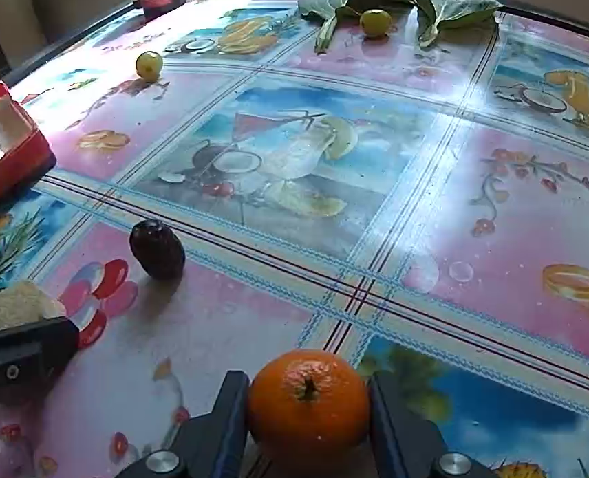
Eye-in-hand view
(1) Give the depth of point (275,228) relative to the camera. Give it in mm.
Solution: 175 millimeters.
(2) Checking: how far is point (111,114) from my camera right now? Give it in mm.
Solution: 276 millimeters.
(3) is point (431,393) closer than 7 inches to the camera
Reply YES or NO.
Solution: YES.
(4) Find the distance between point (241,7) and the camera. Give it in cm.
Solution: 40.7 centimeters.
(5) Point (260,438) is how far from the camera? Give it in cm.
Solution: 10.0 centimeters.
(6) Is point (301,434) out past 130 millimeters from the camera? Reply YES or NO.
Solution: NO.
